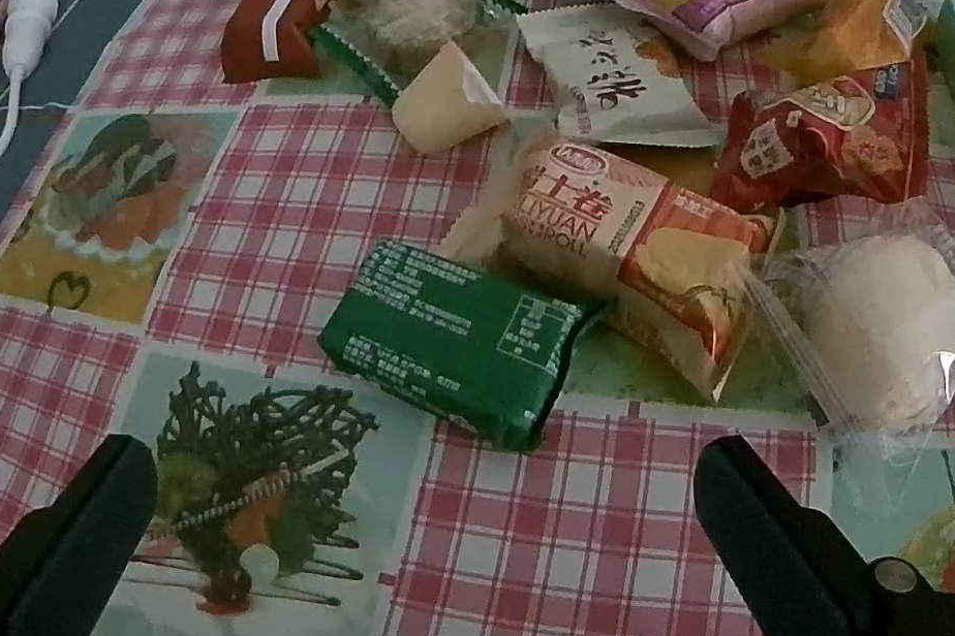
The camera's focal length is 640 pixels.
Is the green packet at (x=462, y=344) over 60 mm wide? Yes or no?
No.

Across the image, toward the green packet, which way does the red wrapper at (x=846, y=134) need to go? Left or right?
Left.

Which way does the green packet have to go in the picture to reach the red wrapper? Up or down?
Up.

